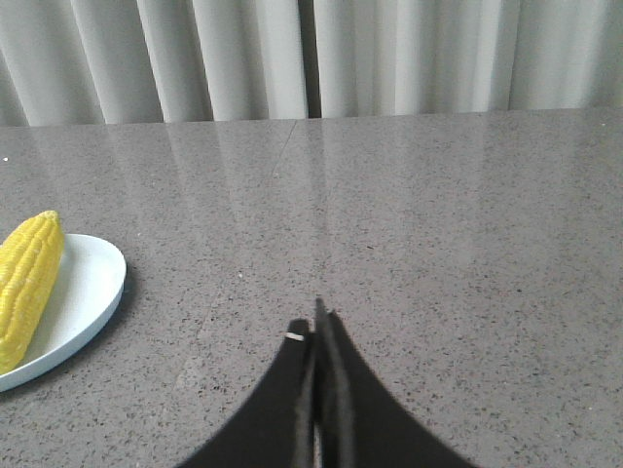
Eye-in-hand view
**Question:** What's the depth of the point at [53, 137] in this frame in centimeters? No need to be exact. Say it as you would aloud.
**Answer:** seventy-six centimetres

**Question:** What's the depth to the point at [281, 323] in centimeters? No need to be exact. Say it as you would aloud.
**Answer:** thirty-five centimetres

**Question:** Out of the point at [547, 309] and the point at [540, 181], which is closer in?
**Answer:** the point at [547, 309]

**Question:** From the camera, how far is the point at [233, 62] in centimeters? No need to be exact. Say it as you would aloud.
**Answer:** seventy-five centimetres

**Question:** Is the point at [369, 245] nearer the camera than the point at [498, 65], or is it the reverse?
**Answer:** the point at [369, 245]

